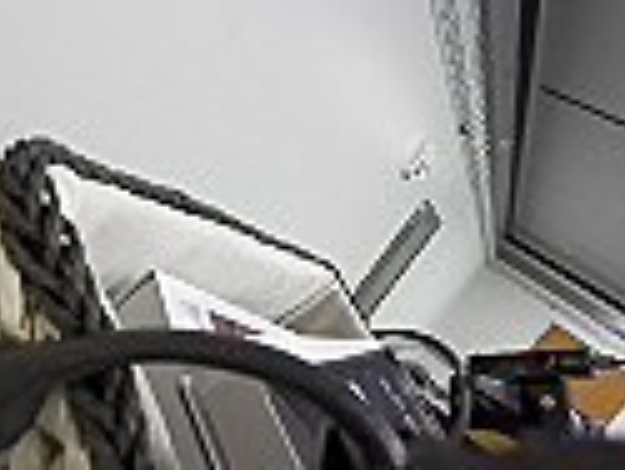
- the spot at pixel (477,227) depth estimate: 2891mm
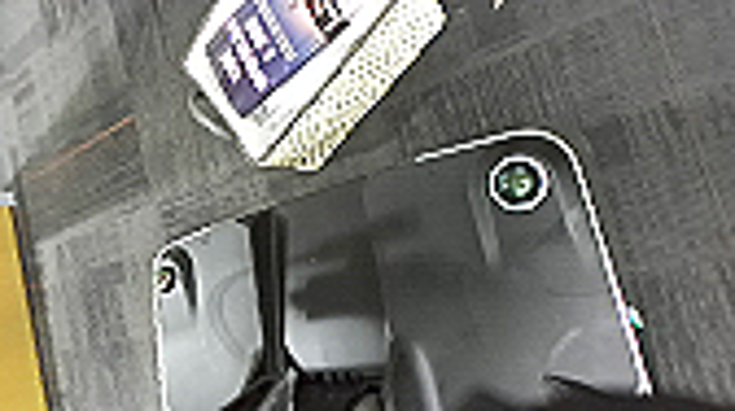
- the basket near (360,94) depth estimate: 680mm
